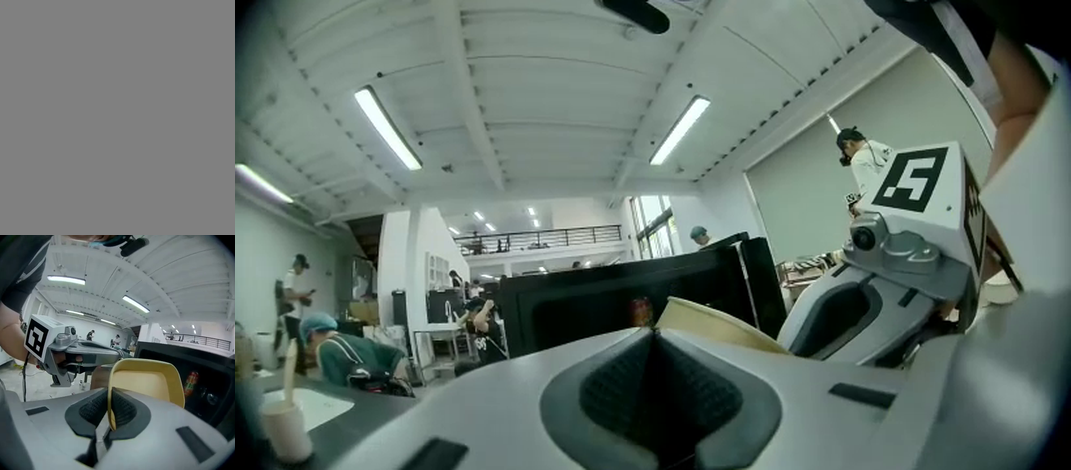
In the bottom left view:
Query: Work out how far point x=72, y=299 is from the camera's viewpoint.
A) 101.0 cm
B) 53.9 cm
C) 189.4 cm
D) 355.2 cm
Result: D
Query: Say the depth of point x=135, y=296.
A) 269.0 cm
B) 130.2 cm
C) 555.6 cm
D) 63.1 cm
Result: A
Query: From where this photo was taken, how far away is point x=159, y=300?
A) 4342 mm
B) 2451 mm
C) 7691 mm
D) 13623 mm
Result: B
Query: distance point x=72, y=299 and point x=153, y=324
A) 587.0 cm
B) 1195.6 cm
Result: A
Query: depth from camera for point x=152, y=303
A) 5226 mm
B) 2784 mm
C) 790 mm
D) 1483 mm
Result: B
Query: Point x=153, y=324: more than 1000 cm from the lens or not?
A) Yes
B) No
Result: B
